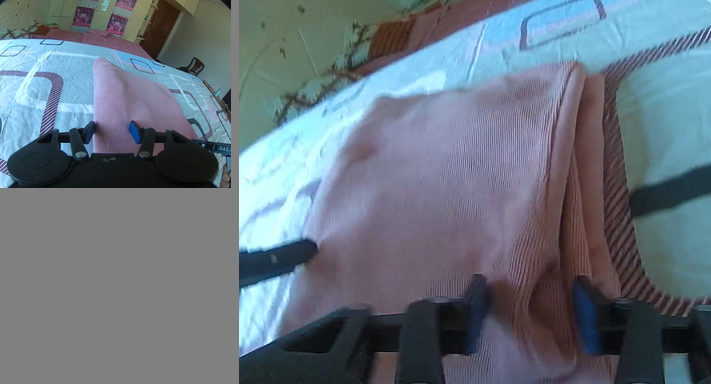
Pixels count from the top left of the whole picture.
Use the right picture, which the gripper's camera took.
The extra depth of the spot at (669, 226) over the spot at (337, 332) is 0.098 meters.
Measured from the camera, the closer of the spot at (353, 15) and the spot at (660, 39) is the spot at (660, 39).
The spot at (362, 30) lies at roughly 1.861 meters from the camera.
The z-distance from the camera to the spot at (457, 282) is 0.168 meters.
